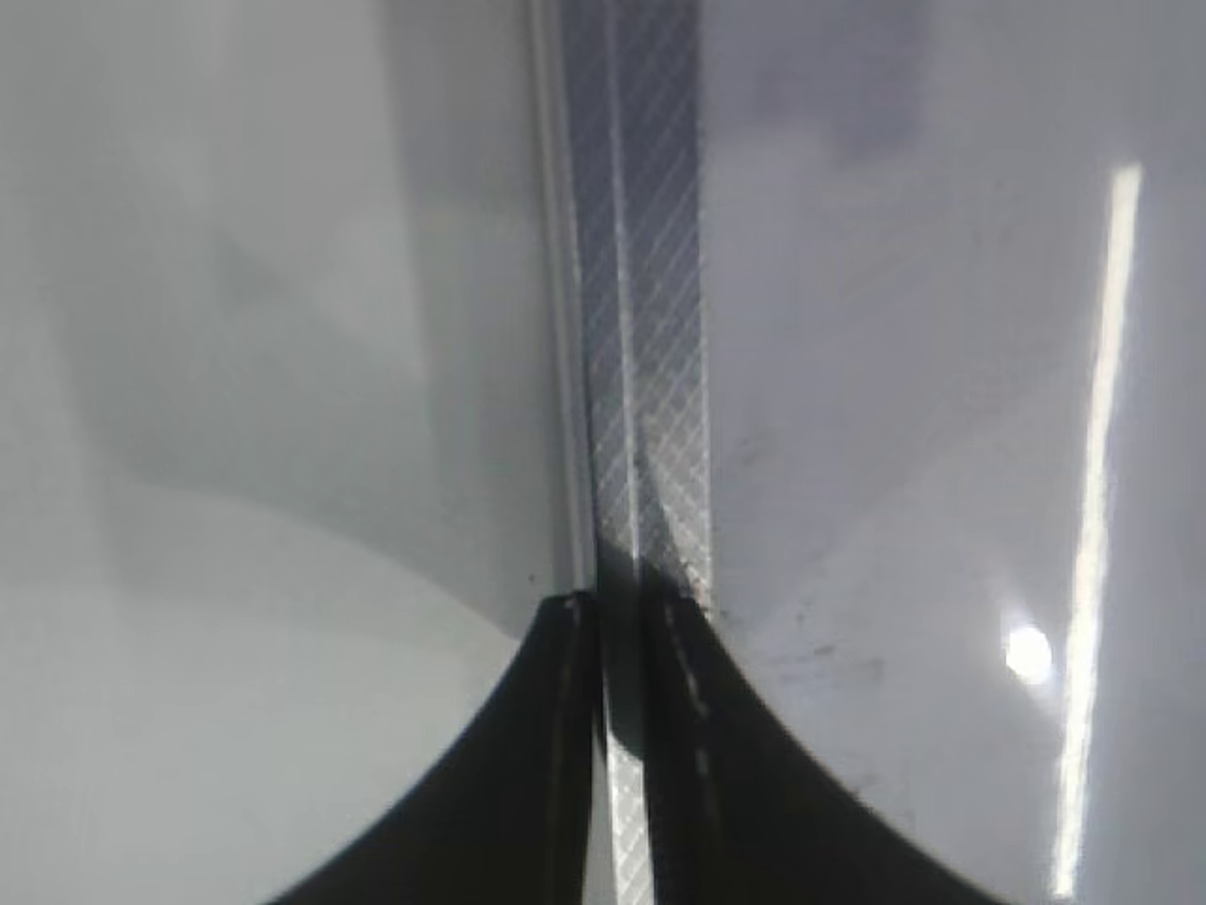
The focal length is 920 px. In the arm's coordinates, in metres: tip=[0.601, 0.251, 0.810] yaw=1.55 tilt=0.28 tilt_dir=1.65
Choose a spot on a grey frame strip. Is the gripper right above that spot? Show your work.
Grey frame strip: at (639, 338)
Going straight down, the gripper lands at: (620, 666)
Error right in the picture ~ 0.001 m
Error up in the picture ~ 0.045 m
Picture right, in the arm's axes = (cos(yaw), sin(yaw)) = (cos(1.55), sin(1.55)) = (0.021, 1.000)
Picture up, in the arm's axes = (-sin(yaw), cos(yaw)) = (-1.000, 0.021)
Move = error right * picture right + error up * picture up = 0.001 * (0.021, 1.000) + 0.045 * (-1.000, 0.021) = (-0.045, 0.002) m
New position = tip + move = (0.601, 0.251) + (-0.045, 0.002) = (0.556, 0.253) m
Length of the move = sqrt((-0.045)**2 + 0.002**2) = 0.045 m
Lined up (within 0.02 m)? 0.045 >= 0.02, so no
